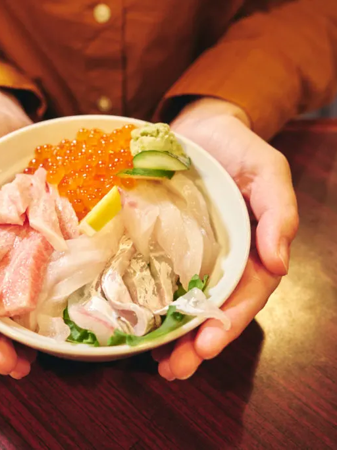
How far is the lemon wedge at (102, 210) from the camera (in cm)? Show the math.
Opposite edges: (120, 190), (80, 231)
Real size ≈ 2.9 cm
Size in the image = √((120 - 80)² + (231 - 190)²) = 57 px
Focal length ≈ 570 px
Depth = focal length · real size / size in the image = 570 · 2.9 / 57 = 29.0 cm
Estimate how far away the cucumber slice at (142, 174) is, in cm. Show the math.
Opposite edges: (117, 172), (173, 175)
Real size ≈ 3.0 cm
Size in the image = √((173 - 117)² + (175 - 172)²) = 56 px
Depth = focal length · real size / size in the image = 570 · 3.0 / 56 = 30.5 cm
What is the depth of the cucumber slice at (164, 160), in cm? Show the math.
Opposite edges: (132, 159), (189, 164)
Real size ≈ 3.0 cm
Size in the image = √((189 - 132)² + (164 - 159)²) = 57 px
Depth = focal length · real size / size in the image = 570 · 3.0 / 57 = 30.0 cm
